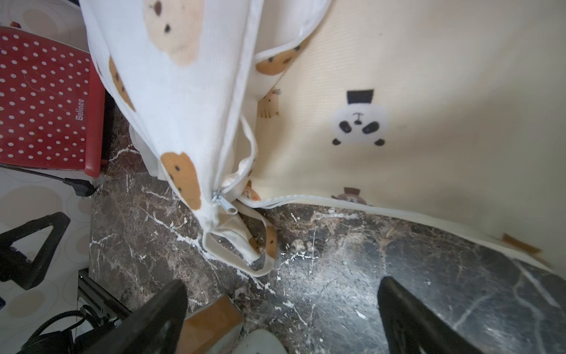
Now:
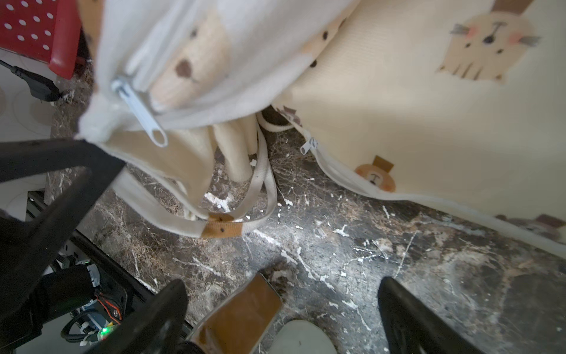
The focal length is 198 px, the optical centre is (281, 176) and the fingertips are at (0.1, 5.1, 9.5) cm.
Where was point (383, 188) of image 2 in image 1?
[253, 198]
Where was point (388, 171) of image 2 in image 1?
[251, 186]
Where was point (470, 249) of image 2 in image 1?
[352, 231]
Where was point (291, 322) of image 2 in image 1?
[252, 333]
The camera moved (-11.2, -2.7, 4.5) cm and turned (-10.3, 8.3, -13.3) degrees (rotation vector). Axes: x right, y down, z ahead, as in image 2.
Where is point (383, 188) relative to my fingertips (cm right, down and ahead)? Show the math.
In image 1: (253, 198)
Lens distortion: small
Without the rotation = (253, 198) rotated by (10.3, -8.3, 13.3) degrees = (223, 152)
Disparity in x = 223 - 383 = -160 px
Pixels from centre = 223 - 281 = -58 px
Depth = (focal length * move right - pixels from centre * move ahead) / disparity = (198 * (-11.2) - (-58) * 4.5) / (-160) = (-2217.6 - (-261)) / (-160) = -1956.6 / (-160) = 12.2 cm
Right of the camera = (x - centre x) * depth / focal length = (383 - 281) * 12.2 / 198 = 6.3 cm
Down from the camera = (y - centre y) * depth / focal length = (188 - 176) * 12.2 / 198 = 0.7 cm
From the fingertips = (right, down, depth) - fingertips = (6.3, 0.7, 12.2) - (0.1, 5.1, 9.5) = (6.2, -4.4, 2.7) cm
Between the fingers? no
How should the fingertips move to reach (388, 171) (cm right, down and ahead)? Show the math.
In image 1: (251, 186)
Lens distortion: small
Without the rotation = (251, 186) rotated by (10.3, -8.3, 13.3) degrees = (223, 139)
Disparity in x = 223 - 388 = -165 px
Pixels from centre = 223 - 281 = -58 px
Depth = (focal length * move right - pixels from centre * move ahead) / disparity = (198 * (-11.2) - (-58) * 4.5) / (-165) = (-2217.6 - (-261)) / (-165) = -1956.6 / (-165) = 11.9 cm
Right of the camera = (x - centre x) * depth / focal length = (388 - 281) * 11.9 / 198 = 6.4 cm
Down from the camera = (y - centre y) * depth / focal length = (171 - 176) * 11.9 / 198 = -0.3 cm
From the fingertips = (right, down, depth) - fingertips = (6.4, -0.3, 11.9) - (0.1, 5.1, 9.5) = (6.3, -5.4, 2.4) cm
Between the fingers? no
